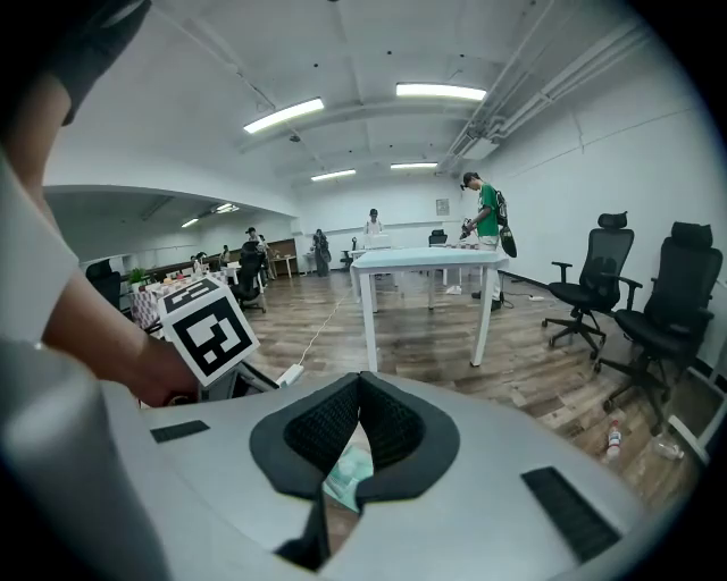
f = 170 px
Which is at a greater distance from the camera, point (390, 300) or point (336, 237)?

point (336, 237)

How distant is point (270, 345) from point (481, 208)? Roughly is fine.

2.8 m

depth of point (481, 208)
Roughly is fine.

1.7 m

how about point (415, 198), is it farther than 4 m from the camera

yes

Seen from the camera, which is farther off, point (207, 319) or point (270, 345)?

point (270, 345)

